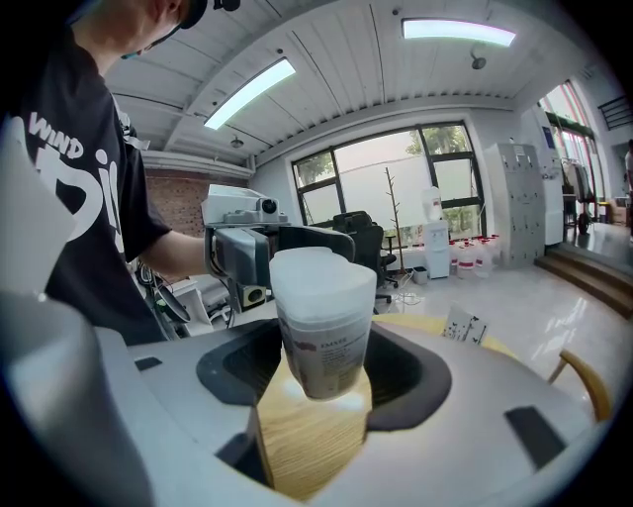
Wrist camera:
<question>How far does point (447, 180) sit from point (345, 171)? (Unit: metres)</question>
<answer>Approx. 1.91 m.</answer>
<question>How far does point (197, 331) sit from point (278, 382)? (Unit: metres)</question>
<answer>Approx. 2.10 m.</answer>
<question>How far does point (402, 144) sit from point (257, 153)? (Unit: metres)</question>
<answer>Approx. 2.98 m.</answer>
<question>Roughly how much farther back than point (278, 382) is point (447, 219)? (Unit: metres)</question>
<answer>Approx. 1.95 m.</answer>
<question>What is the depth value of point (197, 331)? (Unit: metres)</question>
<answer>Approx. 1.48 m.</answer>
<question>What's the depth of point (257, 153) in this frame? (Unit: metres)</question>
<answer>Approx. 2.88 m.</answer>
